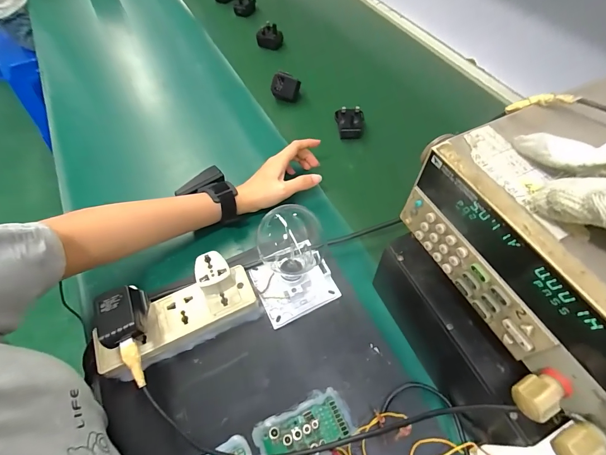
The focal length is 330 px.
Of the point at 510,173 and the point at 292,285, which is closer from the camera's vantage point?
the point at 510,173

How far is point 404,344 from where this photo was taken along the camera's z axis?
0.370 meters

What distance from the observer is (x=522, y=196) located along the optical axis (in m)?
0.217

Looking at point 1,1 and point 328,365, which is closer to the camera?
point 328,365

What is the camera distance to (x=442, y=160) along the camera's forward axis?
0.783 feet

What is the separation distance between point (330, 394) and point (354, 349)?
0.054 metres

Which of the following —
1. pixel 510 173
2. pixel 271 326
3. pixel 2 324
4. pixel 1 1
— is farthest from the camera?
pixel 1 1

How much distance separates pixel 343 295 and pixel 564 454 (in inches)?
9.16

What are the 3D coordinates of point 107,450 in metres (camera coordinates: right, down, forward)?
(-0.154, 0.175, 0.266)

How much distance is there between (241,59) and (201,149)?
1.280ft

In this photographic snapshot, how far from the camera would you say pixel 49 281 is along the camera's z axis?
30.0 cm

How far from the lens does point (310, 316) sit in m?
0.389

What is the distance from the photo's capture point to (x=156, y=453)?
13.01 inches

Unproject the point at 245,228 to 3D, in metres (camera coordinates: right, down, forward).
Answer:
(-0.080, 0.000, 0.456)

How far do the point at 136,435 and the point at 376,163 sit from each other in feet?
3.256

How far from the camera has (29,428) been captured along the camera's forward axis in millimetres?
218

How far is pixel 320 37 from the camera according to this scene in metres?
0.813

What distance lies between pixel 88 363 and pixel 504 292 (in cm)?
40.6

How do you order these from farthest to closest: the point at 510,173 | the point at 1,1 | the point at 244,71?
the point at 1,1
the point at 244,71
the point at 510,173

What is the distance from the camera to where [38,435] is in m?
0.221

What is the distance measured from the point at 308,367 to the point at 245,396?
0.234 feet

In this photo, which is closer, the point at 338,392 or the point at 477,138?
the point at 477,138

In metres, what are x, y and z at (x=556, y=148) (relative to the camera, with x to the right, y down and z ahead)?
(0.163, -0.051, 0.213)
